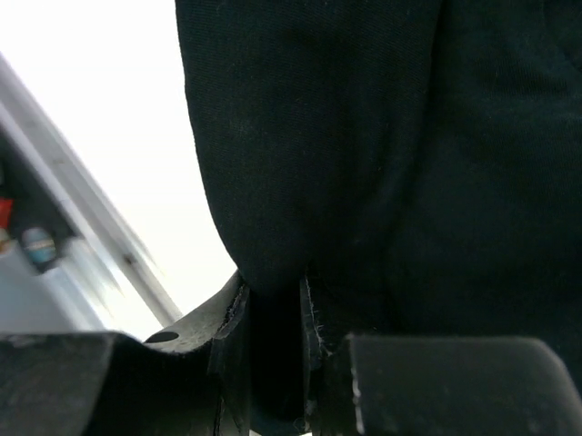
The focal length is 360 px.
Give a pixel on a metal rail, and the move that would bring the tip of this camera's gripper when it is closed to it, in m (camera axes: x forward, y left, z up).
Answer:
(91, 263), offset (0.140, 0.158, -0.016)

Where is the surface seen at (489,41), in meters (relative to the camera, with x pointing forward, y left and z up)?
(0.118, -0.065, 0.060)

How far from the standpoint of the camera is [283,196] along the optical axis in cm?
11.6

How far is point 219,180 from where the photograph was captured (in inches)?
4.53

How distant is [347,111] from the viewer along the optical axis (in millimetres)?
126

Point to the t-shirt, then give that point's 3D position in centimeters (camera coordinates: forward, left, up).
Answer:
(364,136), at (13.0, -2.6, 3.0)

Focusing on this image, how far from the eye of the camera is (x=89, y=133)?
0.818ft

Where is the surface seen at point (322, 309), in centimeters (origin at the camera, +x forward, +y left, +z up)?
(9.3, -0.8, -2.3)

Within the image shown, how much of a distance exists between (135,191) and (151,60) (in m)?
0.08

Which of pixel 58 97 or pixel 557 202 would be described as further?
pixel 58 97

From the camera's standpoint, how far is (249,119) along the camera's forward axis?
0.11 m

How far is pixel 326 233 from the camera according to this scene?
0.442ft

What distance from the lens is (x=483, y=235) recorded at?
0.442 ft

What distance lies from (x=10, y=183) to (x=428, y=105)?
0.34m

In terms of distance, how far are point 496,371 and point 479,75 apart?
0.393ft

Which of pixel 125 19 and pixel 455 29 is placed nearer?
pixel 455 29

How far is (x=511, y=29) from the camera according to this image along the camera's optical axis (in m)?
0.12

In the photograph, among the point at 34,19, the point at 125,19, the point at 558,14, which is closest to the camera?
the point at 558,14

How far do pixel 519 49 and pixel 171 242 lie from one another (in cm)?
20.9
